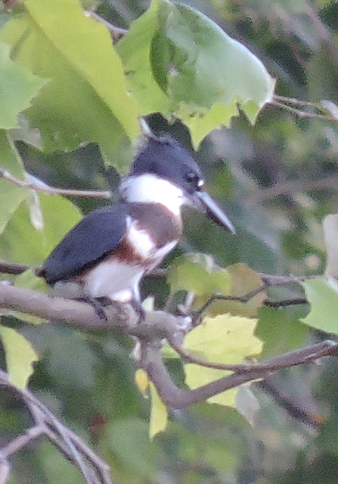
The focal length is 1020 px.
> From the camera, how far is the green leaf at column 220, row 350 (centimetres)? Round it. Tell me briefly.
About 92 cm.
